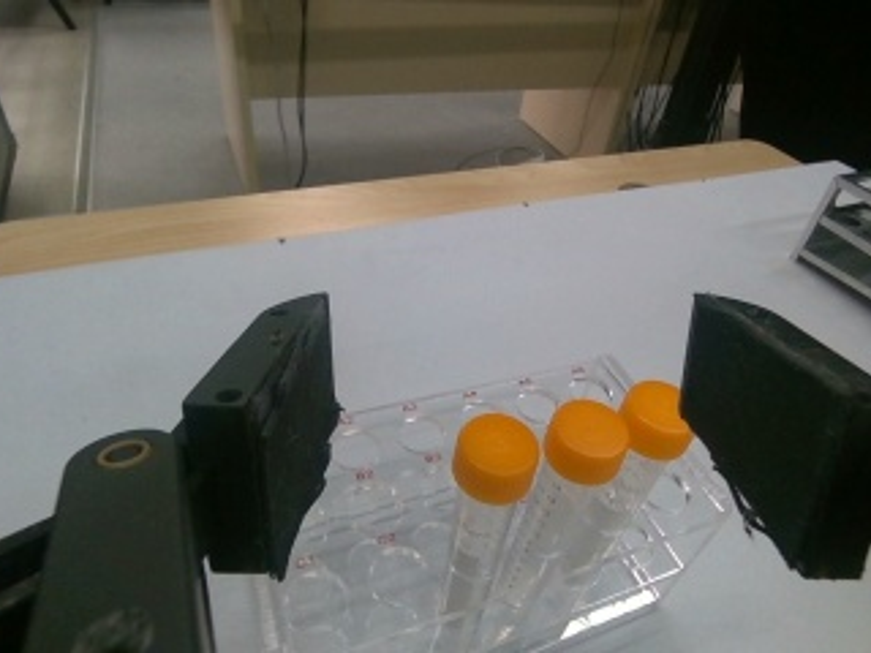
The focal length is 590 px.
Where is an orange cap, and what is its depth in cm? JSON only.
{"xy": [499, 453], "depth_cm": 14.4}
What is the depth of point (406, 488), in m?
0.193
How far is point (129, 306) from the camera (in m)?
0.346
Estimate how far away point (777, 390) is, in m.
0.082
